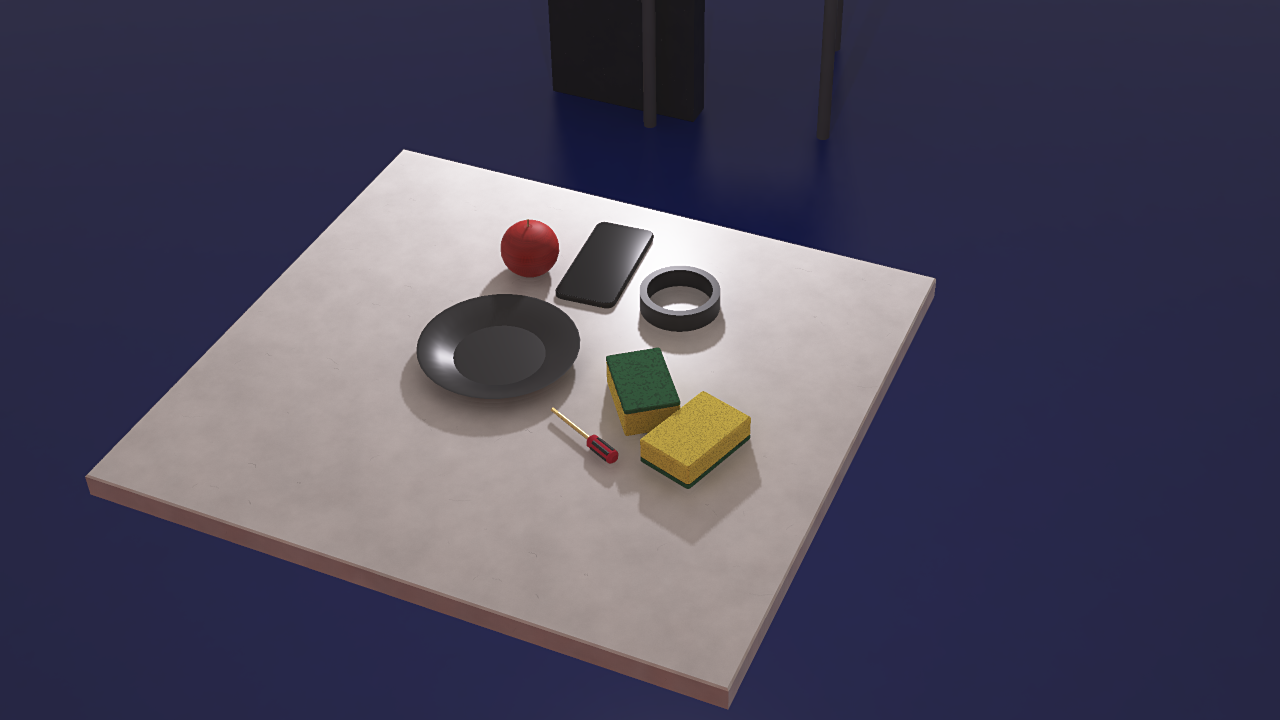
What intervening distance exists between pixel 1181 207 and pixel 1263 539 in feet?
3.079

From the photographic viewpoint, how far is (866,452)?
2.985m

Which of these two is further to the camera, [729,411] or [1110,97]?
[1110,97]

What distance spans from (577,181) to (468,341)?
1726mm

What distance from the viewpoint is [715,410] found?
1.806 m

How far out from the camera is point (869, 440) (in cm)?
300.8

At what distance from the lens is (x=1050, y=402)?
3.076 meters

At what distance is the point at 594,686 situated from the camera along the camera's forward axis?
260.3 cm

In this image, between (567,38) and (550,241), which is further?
(567,38)

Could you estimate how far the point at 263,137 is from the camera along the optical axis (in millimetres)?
3779

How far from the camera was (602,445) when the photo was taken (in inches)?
70.51

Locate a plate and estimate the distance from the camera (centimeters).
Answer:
(498, 346), 193.5 centimeters

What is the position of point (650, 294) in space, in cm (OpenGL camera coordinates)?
(1.2, 7.6, -200.1)

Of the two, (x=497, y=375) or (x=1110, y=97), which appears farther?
(x=1110, y=97)

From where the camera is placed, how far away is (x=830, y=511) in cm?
287.7

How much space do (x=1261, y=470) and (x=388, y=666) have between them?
1502 mm

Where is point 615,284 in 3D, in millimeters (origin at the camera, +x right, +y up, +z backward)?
(-29, 88, -2011)

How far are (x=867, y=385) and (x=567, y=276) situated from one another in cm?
38.5
